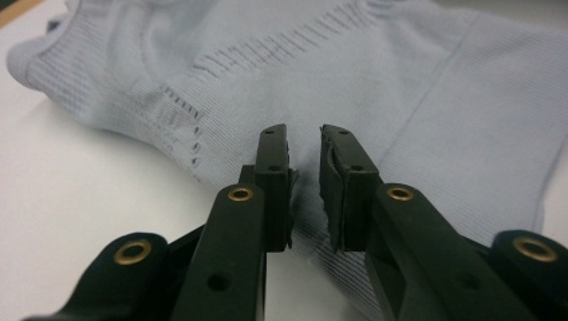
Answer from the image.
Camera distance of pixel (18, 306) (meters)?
approximately 0.128 meters

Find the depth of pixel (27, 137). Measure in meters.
approximately 0.186 meters

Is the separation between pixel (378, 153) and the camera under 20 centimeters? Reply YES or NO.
YES

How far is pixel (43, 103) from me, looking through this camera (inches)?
approximately 8.0 inches

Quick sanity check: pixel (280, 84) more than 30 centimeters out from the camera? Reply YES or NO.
NO

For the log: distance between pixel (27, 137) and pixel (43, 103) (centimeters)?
approximately 3.0 centimeters

